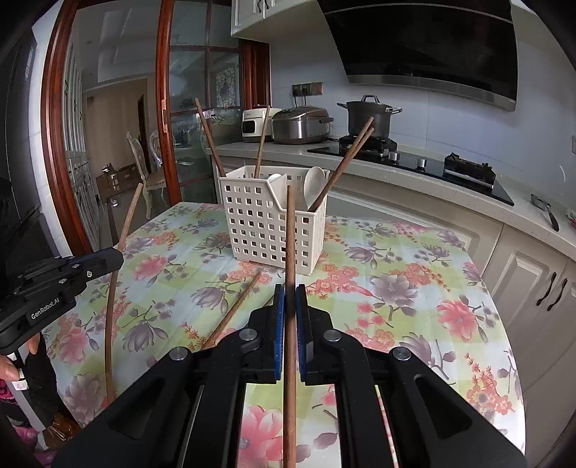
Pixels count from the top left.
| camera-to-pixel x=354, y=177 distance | 0.703 meters. |
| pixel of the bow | No bow visible. |
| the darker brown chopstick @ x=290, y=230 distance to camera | 0.166 meters. |
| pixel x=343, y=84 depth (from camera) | 1.083 meters. |
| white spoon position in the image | x=314, y=187 |
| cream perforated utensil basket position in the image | x=274, y=223 |
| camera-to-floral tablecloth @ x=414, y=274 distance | 0.335 meters. |
